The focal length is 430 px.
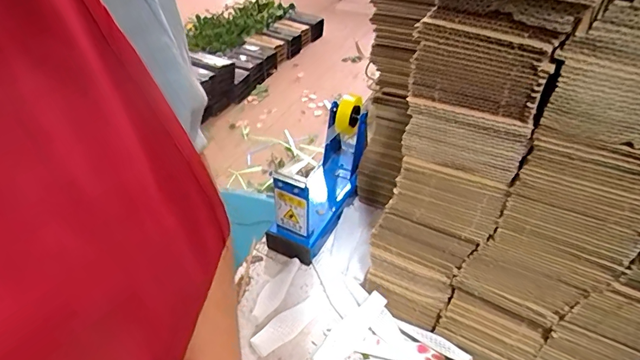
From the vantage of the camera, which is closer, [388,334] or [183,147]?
[183,147]

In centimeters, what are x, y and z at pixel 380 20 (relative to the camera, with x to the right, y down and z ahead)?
(6.1, -16.2, 43.3)

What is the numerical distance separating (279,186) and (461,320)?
0.730 ft

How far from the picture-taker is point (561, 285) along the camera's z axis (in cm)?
31.3

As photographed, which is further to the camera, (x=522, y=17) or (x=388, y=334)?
(x=388, y=334)

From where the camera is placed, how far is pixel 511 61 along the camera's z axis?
0.787 feet

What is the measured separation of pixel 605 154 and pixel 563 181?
0.03 meters

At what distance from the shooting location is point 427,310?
41.7 cm

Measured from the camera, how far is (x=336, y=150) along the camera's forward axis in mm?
634

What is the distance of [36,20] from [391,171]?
0.44 meters

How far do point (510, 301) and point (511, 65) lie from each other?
202 millimetres

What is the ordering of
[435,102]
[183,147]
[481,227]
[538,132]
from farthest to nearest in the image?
1. [481,227]
2. [435,102]
3. [538,132]
4. [183,147]

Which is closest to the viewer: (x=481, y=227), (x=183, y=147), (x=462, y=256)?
(x=183, y=147)

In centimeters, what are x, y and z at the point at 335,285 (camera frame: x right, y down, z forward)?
(1.7, 11.7, 47.3)

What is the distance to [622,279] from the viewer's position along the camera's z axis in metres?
0.28

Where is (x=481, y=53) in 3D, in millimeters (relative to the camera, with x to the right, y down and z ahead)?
(95, -74, 250)

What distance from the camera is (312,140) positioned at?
2.34 m

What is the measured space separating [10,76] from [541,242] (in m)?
0.31

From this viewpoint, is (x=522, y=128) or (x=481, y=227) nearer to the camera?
(x=522, y=128)

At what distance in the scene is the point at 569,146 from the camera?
255 millimetres

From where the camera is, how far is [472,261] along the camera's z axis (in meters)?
0.34

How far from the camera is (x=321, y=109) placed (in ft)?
8.82

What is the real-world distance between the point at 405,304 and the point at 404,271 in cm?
4.8
